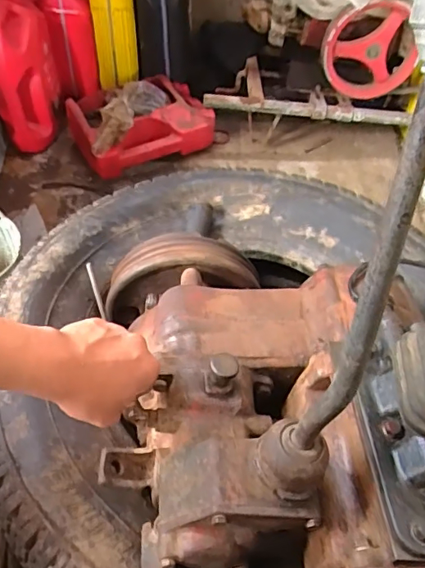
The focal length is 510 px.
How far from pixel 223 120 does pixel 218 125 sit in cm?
1.6

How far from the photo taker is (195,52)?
1094mm

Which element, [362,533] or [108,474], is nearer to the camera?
[362,533]

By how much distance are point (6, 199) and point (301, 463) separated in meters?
0.885

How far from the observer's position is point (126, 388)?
0.438 metres

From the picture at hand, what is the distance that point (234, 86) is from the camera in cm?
109.8

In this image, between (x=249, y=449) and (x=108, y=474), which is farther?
(x=108, y=474)

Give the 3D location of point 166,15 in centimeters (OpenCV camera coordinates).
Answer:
(-9.2, -53.4, 102.8)

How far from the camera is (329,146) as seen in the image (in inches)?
42.99

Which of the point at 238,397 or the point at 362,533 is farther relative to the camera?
the point at 238,397

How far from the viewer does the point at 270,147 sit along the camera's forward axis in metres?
1.100

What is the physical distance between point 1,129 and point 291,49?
65.3cm

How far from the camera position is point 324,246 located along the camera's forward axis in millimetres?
763

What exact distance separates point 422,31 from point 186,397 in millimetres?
378

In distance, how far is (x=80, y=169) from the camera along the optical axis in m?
1.123

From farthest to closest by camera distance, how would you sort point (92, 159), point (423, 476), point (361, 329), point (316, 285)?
point (92, 159), point (316, 285), point (423, 476), point (361, 329)

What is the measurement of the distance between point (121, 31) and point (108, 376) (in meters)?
0.901

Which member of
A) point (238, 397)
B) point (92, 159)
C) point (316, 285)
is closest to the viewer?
point (238, 397)

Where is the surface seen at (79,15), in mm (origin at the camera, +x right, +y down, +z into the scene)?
(-274, -549, 1056)

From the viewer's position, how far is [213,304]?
0.590 meters

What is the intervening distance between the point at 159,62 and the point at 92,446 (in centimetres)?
84.7

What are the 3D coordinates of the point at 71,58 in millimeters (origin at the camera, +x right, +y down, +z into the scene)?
(-310, -495, 1128)

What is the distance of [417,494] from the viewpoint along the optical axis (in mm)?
402
